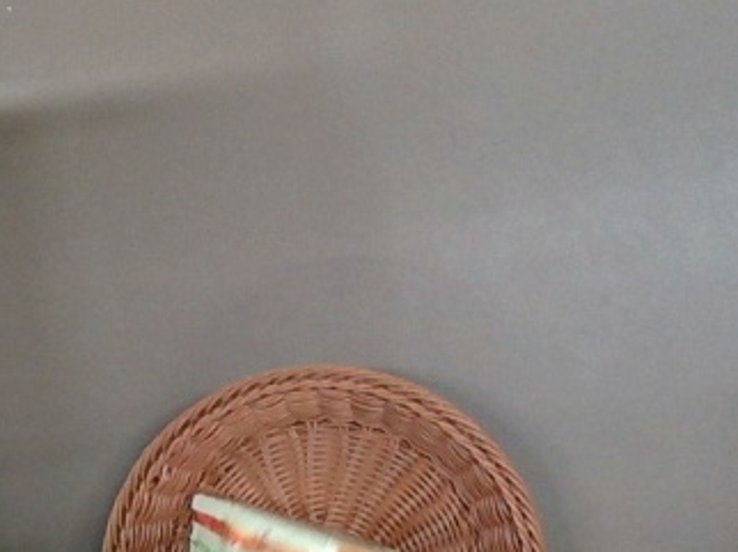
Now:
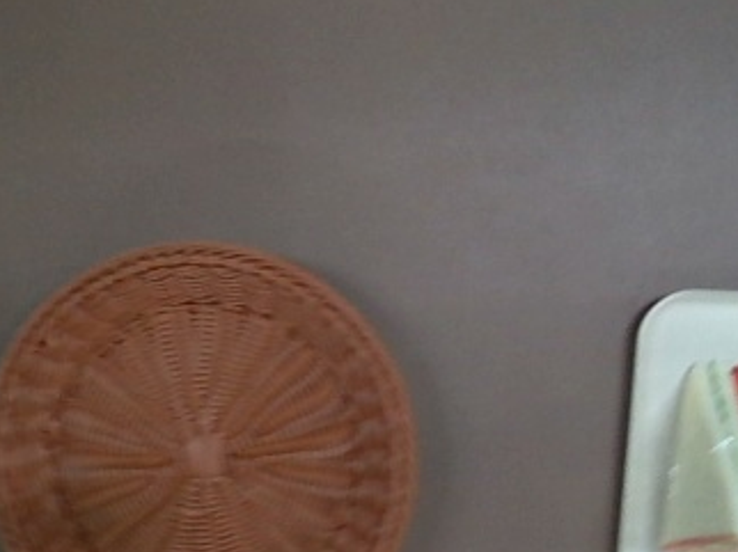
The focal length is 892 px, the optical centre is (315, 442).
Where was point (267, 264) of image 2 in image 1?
[380, 382]
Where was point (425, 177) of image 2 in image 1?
[528, 276]
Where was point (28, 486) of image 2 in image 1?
out of view
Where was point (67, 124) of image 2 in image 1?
[161, 254]
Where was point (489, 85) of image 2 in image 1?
[586, 179]
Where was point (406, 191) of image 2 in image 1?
[510, 291]
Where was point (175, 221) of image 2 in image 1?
[276, 340]
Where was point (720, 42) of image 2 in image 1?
out of view
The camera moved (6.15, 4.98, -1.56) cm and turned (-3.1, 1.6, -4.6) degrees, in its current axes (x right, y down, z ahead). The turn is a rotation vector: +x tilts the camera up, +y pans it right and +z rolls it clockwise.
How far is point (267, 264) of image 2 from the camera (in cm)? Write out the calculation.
Match in image 1: (380, 382)
Lens distortion: small
Without the rotation = (380, 382) rotated by (3.1, -1.6, 4.6) degrees = (362, 338)
Disparity in x = 362 − 267 = 95 px
Pixels from centre = 362 − 315 = 47 px
Depth = (focal length × move right − pixels from centre × move ahead) ÷ disparity = (892 × 6.15 − 47 × (-1.56)) ÷ 95 = (5485.8 − (-73.32)) ÷ 95 = 5559.12 ÷ 95 = 58.5 cm
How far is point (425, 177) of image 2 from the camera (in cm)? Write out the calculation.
Match in image 1: (528, 276)
Lens distortion: small
Without the rotation = (528, 276) rotated by (3.1, -1.6, 4.6) degrees = (519, 244)
Disparity in x = 519 − 425 = 94 px
Pixels from centre = 519 − 315 = 204 px
Depth = (focal length × move right − pixels from centre × move ahead) ÷ disparity = (892 × 6.15 − 204 × (-1.56)) ÷ 94 = (5485.8 − (-318.24)) ÷ 94 = 5804.04 ÷ 94 = 61.7 cm
